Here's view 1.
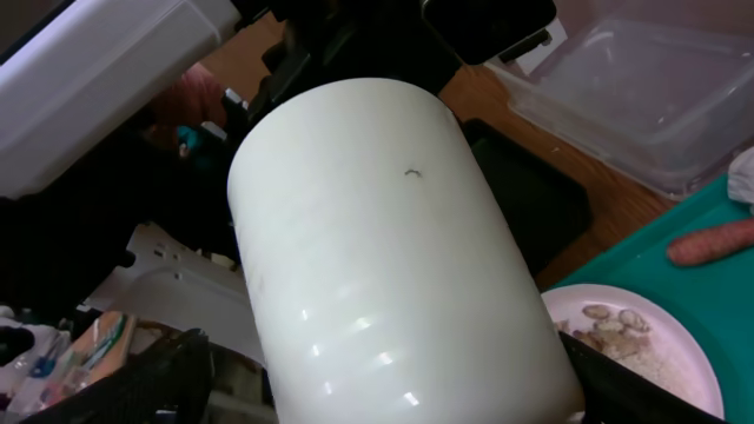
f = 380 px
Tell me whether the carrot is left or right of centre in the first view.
Right

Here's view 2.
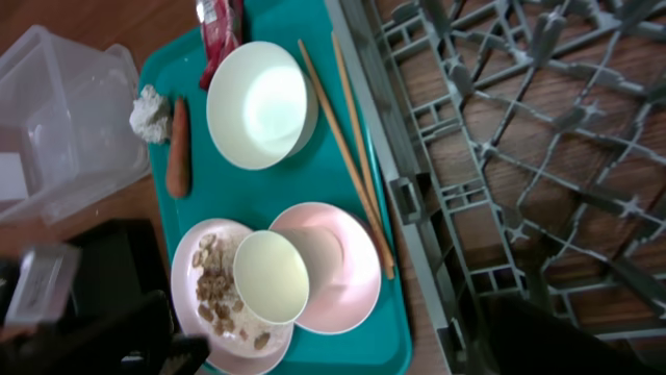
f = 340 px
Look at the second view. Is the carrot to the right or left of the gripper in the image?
Left

